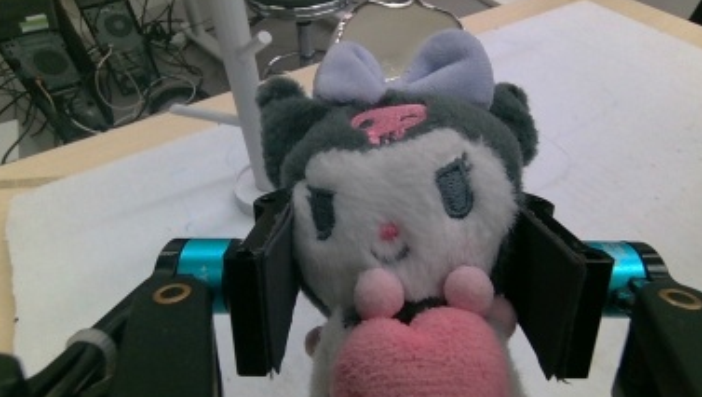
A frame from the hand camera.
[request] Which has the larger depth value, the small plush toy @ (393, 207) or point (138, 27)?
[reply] point (138, 27)
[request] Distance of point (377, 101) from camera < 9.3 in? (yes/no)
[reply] Yes
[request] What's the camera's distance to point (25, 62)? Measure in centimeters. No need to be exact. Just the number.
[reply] 119
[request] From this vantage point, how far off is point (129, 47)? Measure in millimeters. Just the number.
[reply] 1443
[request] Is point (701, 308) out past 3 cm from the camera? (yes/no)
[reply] Yes
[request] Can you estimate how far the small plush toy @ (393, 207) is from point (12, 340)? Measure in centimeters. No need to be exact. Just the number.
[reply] 34
